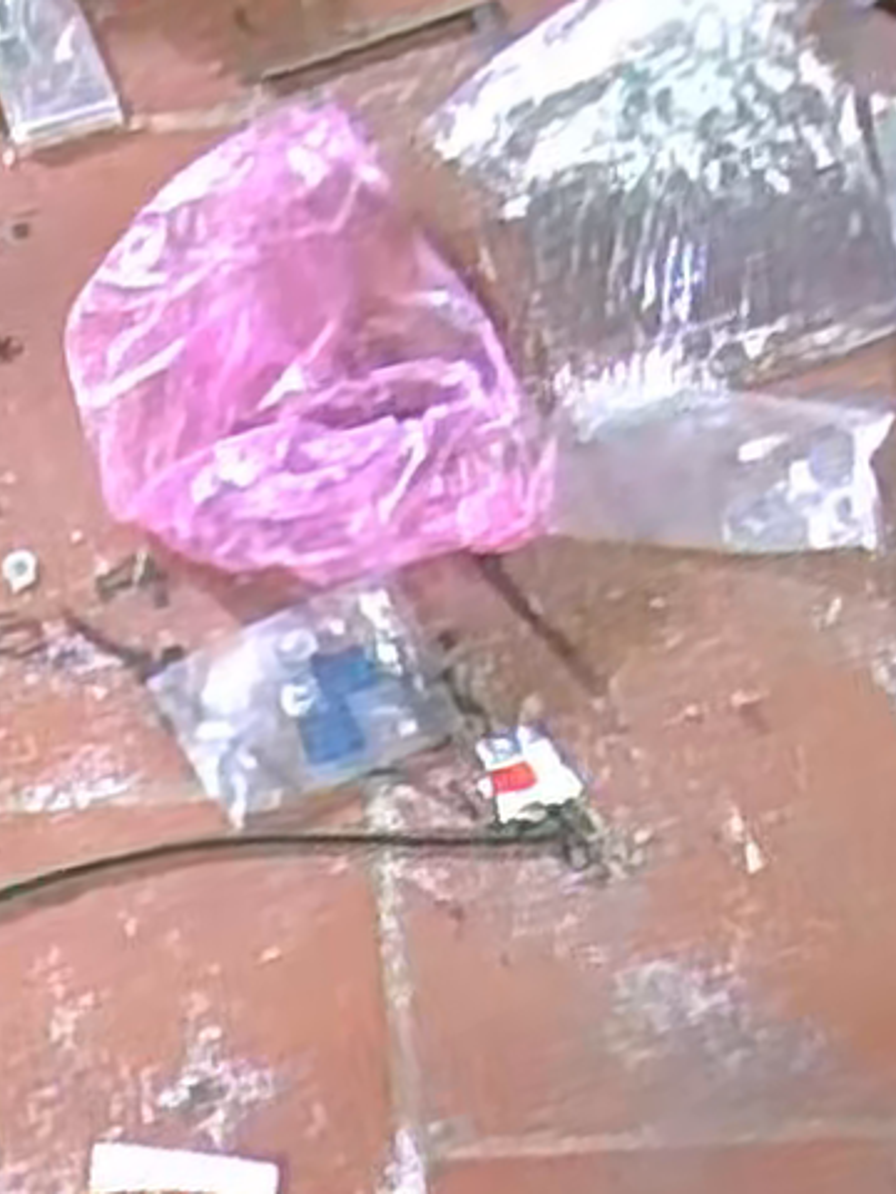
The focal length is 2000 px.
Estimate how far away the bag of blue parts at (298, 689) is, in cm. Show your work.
Endpoints: (184, 755), (423, 649)
Actual span ≈ 14.5 cm
Apparent span = sqrt((423 - 184)^2 + (755 - 649)^2) = 261 px
Distance = focal length * actual span / apparent span = 2000 * 14.5 / 261 = 111.1 cm
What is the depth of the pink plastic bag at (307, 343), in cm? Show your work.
Endpoints: (231, 135), (508, 550)
Actual span ≈ 28.1 cm
Apparent span = sqrt((508 - 231)^2 + (550 - 135)^2) = 499 px
Distance = focal length * actual span / apparent span = 2000 * 28.1 / 499 = 112.6 cm
